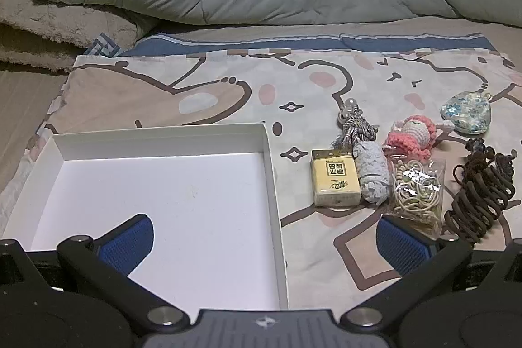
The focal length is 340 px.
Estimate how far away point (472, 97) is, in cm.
50.2
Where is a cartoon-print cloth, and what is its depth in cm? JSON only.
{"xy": [220, 89], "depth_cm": 56.6}
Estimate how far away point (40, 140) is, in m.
0.444
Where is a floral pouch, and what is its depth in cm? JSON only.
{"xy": [465, 113], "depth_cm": 48.7}
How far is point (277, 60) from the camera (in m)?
0.610
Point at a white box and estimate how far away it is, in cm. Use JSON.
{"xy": [162, 197], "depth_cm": 40.7}
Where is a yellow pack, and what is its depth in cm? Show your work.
Pixel: (334, 178)
Opposite edges: (311, 180), (357, 176)
Size in pixels = √((357 − 311)² + (180 − 176)²) = 46 px
Real size ≈ 5.6 cm
Distance from the camera = focal length × real size / size in pixels = 340 × 5.6 / 46 = 41.4 cm
